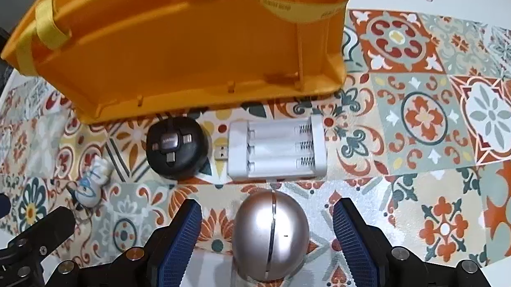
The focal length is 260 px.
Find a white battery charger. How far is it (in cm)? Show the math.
Position in the image: (277, 149)
Endpoints: (226, 152), (325, 146)
Size in the image = √((325 − 226)² + (152 − 146)²) = 99 px
Actual size ≈ 7.5 cm
Distance from the camera = focal length × actual size / size in the image = 260 × 7.5 / 99 = 19.7 cm
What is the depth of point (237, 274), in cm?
17.2
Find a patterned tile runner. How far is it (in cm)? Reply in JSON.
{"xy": [448, 111], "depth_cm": 19.8}
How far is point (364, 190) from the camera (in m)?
0.184
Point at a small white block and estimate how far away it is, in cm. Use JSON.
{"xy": [213, 275], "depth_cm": 15.3}
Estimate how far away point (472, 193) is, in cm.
16.5
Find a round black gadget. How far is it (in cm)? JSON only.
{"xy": [177, 147], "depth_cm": 19.1}
